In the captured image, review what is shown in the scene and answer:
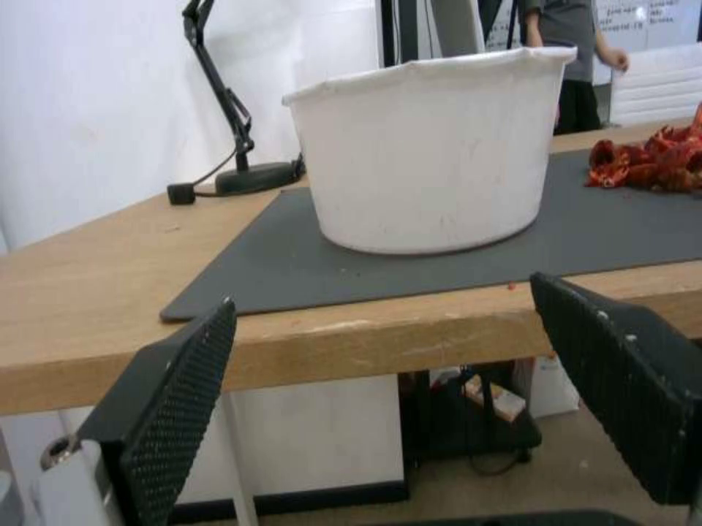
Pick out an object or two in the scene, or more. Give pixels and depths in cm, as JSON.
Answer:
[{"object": "round white container", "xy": [428, 147], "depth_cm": 22.2}]

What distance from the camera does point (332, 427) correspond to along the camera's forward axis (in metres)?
1.004

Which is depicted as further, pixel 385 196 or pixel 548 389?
pixel 548 389

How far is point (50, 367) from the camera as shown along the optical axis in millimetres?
177

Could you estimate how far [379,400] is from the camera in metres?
0.979

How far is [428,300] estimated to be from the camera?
0.590ft

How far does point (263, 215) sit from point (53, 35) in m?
0.710

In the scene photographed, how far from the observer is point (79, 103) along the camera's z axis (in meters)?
0.796

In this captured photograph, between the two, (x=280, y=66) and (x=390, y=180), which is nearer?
(x=390, y=180)

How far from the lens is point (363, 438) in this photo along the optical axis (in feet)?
3.323

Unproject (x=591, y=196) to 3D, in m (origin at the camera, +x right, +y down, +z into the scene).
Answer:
(0.223, -0.046, 0.329)

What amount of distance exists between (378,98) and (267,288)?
0.112 meters

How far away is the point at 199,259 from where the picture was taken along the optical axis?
30.2 centimetres

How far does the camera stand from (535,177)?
0.822 feet

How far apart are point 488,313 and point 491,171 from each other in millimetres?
98

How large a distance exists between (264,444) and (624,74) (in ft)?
7.209

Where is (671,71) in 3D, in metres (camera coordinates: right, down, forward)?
(1.641, -0.736, 1.813)
